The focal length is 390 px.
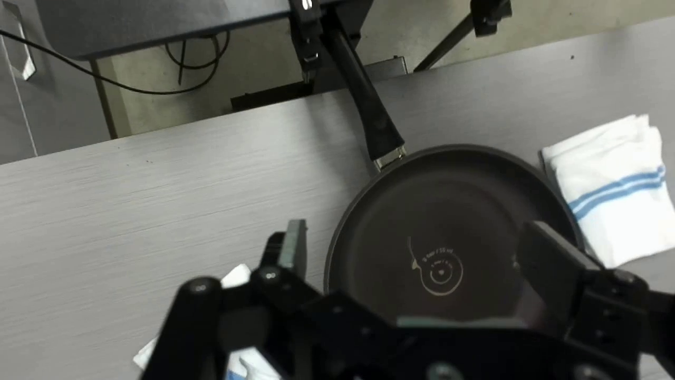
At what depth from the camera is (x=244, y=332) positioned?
111 millimetres

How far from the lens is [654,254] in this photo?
1.693 ft

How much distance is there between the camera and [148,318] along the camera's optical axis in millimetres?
474

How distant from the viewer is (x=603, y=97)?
50.0 cm

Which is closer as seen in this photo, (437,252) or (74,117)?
(437,252)

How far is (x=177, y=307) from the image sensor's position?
9.8cm

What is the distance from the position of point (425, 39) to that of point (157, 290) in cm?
125.3

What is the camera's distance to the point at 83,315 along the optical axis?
1.535ft

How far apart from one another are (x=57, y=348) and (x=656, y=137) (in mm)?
780

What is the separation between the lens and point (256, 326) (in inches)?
4.41

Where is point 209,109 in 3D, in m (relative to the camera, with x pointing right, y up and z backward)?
(-0.461, 0.292, -1.378)

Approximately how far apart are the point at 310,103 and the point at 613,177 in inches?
15.20

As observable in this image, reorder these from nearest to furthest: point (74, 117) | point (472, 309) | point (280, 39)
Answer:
point (472, 309) → point (74, 117) → point (280, 39)

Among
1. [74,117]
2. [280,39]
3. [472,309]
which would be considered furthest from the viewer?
[280,39]

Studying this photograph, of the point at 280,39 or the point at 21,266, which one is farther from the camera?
the point at 280,39

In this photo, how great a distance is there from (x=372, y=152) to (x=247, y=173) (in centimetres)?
15.4

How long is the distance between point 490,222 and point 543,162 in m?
0.128

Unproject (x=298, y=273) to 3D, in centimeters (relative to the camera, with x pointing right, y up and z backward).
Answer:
(-1.4, -2.7, -12.8)

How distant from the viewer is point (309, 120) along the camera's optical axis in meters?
0.474

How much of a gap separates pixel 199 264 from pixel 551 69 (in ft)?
1.653

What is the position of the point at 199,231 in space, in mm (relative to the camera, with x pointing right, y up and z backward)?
(-171, -49, -472)

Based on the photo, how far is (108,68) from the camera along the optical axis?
1.326 metres
